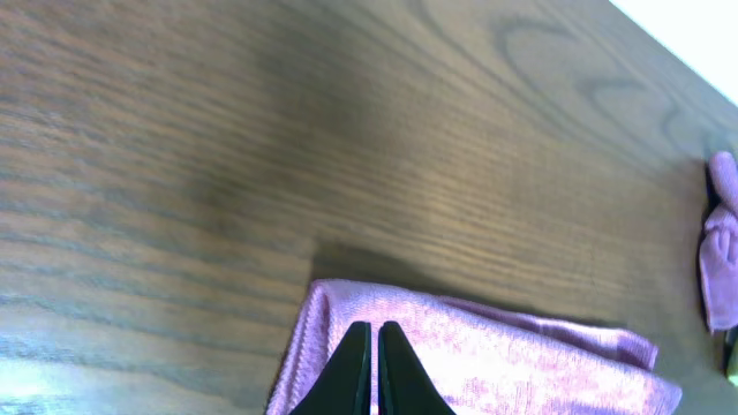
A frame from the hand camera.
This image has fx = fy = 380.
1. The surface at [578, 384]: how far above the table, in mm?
17 mm
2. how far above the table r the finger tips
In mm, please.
93 mm
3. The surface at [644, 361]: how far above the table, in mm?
15 mm
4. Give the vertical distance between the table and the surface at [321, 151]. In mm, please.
0 mm
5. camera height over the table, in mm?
179 mm
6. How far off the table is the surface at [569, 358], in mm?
21 mm
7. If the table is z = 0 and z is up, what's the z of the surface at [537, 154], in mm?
0 mm
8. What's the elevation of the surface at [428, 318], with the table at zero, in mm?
18 mm
